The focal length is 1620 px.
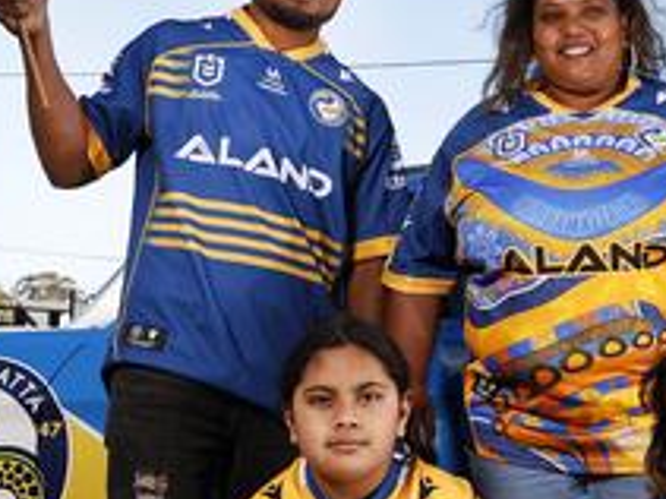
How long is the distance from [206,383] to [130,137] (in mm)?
521

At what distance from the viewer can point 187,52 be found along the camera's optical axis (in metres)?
3.16

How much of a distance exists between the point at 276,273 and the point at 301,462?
1.34 feet

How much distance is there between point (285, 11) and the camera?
318cm

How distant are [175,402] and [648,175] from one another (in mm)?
941

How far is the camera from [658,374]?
2518 mm

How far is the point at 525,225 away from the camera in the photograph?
8.99 ft

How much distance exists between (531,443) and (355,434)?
0.31 meters

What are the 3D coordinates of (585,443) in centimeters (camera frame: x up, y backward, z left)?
(-32, -269, -42)

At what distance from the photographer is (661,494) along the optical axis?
249cm

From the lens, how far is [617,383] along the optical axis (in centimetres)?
266

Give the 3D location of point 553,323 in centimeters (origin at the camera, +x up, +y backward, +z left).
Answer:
(-12, -269, -37)

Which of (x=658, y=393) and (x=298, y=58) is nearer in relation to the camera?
(x=658, y=393)

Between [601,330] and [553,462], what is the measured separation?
0.78ft

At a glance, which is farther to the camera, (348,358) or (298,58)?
(298,58)

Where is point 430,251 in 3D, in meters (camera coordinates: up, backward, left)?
(0.00, -2.97, -0.18)

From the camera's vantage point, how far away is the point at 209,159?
307 centimetres

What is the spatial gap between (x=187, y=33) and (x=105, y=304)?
3.72 feet

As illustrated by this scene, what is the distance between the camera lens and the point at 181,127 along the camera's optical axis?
122 inches

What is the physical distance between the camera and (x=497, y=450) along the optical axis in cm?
276
